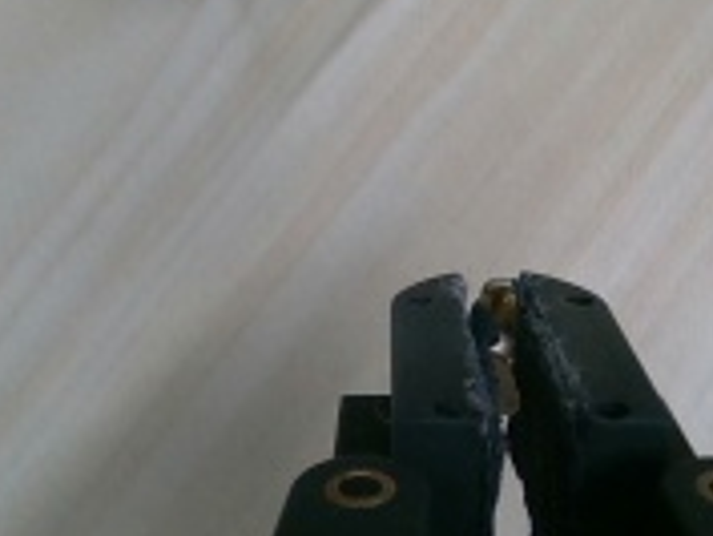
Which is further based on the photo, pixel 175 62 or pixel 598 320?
pixel 175 62

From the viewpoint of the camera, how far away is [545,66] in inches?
6.41

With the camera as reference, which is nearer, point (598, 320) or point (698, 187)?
point (598, 320)

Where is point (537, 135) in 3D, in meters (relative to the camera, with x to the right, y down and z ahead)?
(0.033, -0.024, 0.160)

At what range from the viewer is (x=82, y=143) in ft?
0.50

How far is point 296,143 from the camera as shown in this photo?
156mm

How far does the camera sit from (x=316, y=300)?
0.494 ft

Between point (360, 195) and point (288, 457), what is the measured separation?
0.05 meters

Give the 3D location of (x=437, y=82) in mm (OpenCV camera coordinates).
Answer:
(15, -34, 161)

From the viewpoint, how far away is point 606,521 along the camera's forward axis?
0.07 meters

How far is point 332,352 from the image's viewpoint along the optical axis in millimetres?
149

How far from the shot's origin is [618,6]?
0.17 meters

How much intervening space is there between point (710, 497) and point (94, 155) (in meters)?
0.12

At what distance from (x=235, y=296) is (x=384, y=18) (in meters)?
0.06

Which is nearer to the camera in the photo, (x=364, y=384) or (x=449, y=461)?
(x=449, y=461)

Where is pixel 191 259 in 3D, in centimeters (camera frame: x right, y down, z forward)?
(-2.8, -0.1, 15.1)

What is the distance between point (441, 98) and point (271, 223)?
0.126ft

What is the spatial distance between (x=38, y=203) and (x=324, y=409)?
59 millimetres

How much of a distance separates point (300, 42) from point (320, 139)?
0.061 ft

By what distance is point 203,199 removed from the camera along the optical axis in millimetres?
153

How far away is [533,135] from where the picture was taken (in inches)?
6.28
